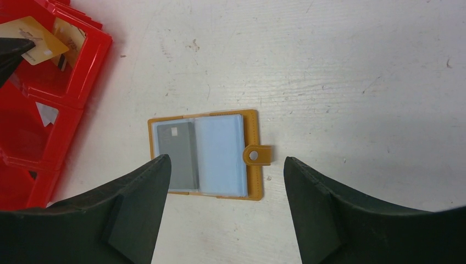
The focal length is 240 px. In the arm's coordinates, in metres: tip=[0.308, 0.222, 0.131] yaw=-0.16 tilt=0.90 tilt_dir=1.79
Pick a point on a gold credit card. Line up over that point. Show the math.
Gold credit card: at (23, 27)
Spot straight below the gripper: (276, 141)
Gap right in the picture ≈ -0.359 m
Gap up in the picture ≈ 0.159 m
Picture right, in the arm's axes = (cos(yaw), sin(yaw)) = (cos(-0.16), sin(-0.16)) = (0.987, -0.159)
Picture up, in the arm's axes = (-sin(yaw), cos(yaw)) = (0.159, 0.987)
Move = gap right * picture right + gap up * picture up = -0.359 * (0.987, -0.159) + 0.159 * (0.159, 0.987) = (-0.329, 0.214) m
Goal = tip + move = (0.308, 0.222) + (-0.329, 0.214) = (-0.021, 0.436) m
Distance to move = sqrt((-0.329)^2 + 0.214^2) = 0.392 m
Lined up before moving (within 0.02 m)? 0.392 >= 0.02, so no
